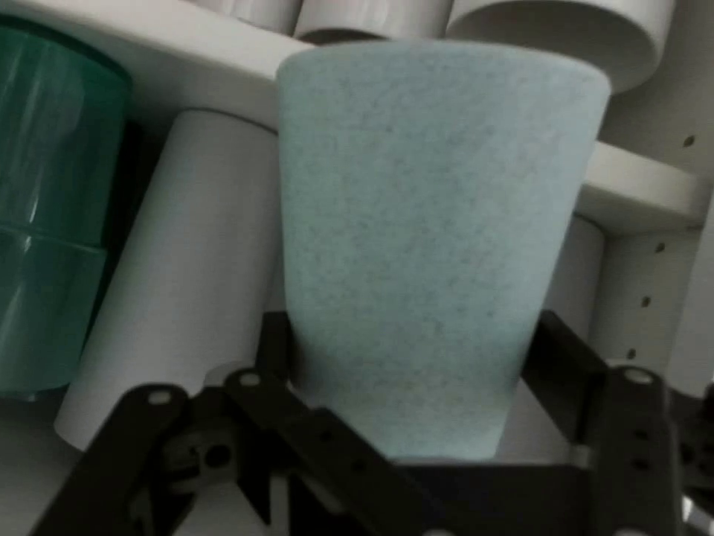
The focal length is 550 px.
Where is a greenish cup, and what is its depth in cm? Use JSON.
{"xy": [437, 237], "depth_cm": 11.9}
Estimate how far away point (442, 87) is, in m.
0.106
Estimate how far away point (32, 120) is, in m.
0.219
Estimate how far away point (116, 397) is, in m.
0.247
